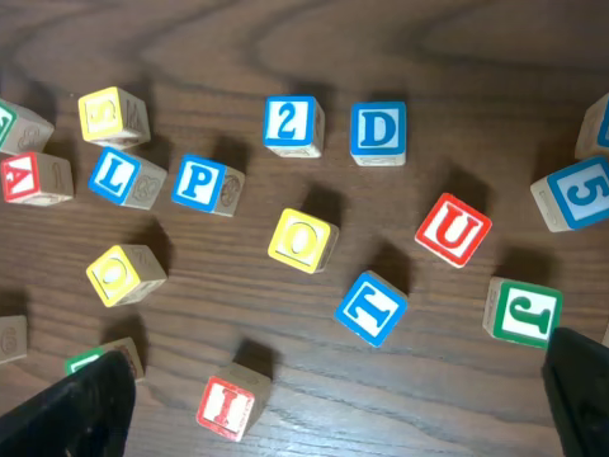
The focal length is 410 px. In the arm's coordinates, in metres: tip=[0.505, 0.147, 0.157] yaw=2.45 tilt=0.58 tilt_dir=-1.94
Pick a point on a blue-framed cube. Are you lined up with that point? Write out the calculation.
Blue-framed cube: at (372, 310)
Where the gripper would land: (375, 320)
Error right in the picture ≈ -0.002 m
Error up in the picture ≈ 0.005 m
Picture right, in the arm's axes = (cos(yaw), sin(yaw)) = (cos(2.45), sin(2.45)) = (-0.770, 0.638)
Picture up, in the arm's axes = (-sin(yaw), cos(yaw)) = (-0.638, -0.770)
Move = error right × picture right + error up × picture up = -0.002 × (-0.770, 0.638) + 0.005 × (-0.638, -0.770) = (-0.002, -0.005) m
Target = tip + move = (0.505, 0.147) + (-0.002, -0.005) = (0.503, 0.142) m
Distance to move = √((-0.002)² + (-0.005)²) = 0.005 m
Lined up (within 0.02 m)? 0.005 < 0.02, so yes
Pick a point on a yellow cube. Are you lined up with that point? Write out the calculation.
Yellow cube: at (303, 240)
Where the gripper would land: (375, 320)
Error right in the picture ≈ -0.039 m
Error up in the picture ≈ 0.043 m
Picture right, in the arm's axes = (cos(yaw), sin(yaw)) = (cos(2.45), sin(2.45)) = (-0.770, 0.638)
Picture up, in the arm's axes = (-sin(yaw), cos(yaw)) = (-0.638, -0.770)
Move = error right × picture right + error up × picture up = -0.039 × (-0.770, 0.638) + 0.043 × (-0.638, -0.770) = (0.003, -0.058) m
Target = tip + move = (0.505, 0.147) + (0.003, -0.058) = (0.508, 0.089) m
Distance to move = √(0.003² + (-0.058)²) = 0.058 m
Lined up (within 0.02 m)? 0.058 ≥ 0.02, so no
